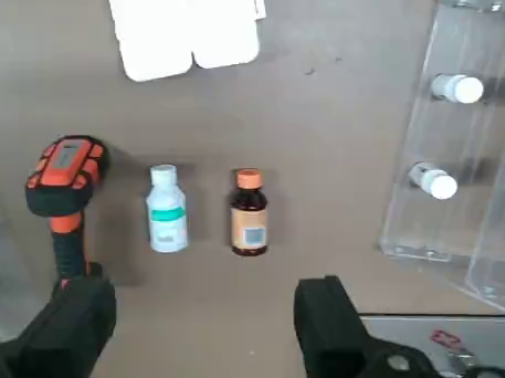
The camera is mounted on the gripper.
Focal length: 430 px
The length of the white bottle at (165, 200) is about 10.3 centimetres.
